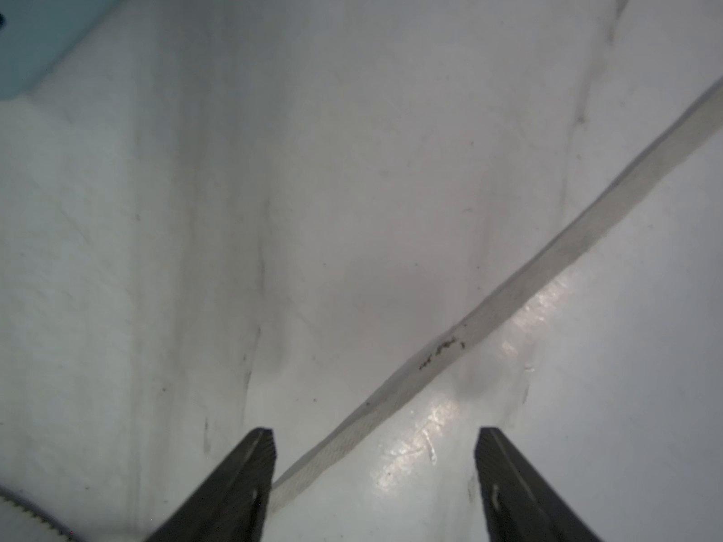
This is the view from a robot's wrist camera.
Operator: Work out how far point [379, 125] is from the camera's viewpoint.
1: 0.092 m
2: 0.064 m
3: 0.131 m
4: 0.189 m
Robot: 1: 0.092 m
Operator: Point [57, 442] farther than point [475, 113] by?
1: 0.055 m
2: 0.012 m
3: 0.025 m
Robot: 1: 0.055 m
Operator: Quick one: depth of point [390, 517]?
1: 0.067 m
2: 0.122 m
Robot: 2: 0.122 m
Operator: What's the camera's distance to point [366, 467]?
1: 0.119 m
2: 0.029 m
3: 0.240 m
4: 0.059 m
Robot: 1: 0.119 m
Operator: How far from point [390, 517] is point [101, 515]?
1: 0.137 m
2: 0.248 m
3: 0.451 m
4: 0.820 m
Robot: 1: 0.137 m
